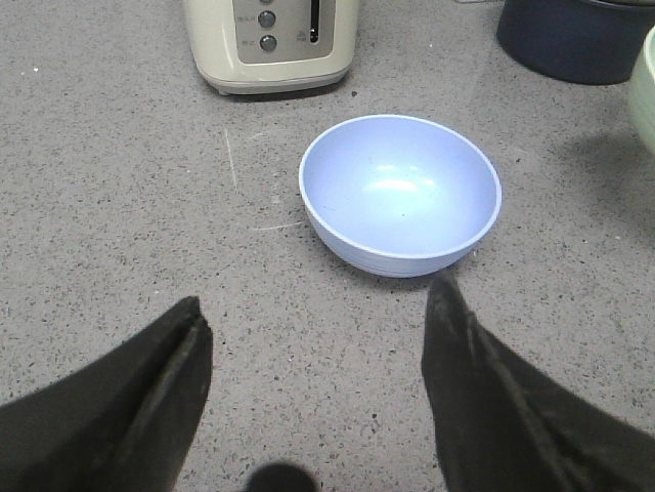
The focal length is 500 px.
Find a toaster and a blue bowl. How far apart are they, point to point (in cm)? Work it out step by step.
Toaster: at (253, 46), depth ≈ 42.2 cm
Blue bowl: at (401, 194), depth ≈ 38.8 cm
Offset across the image ≈ 17.2 cm
Depth offset = 42.2 − 38.8 = 3.4 cm
Straight-line distance = √(offset across the image² + depth offset²) = √(17.2² + 3.4²) = 17.5 cm
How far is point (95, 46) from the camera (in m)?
0.519
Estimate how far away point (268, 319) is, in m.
0.324
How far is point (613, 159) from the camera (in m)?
0.438
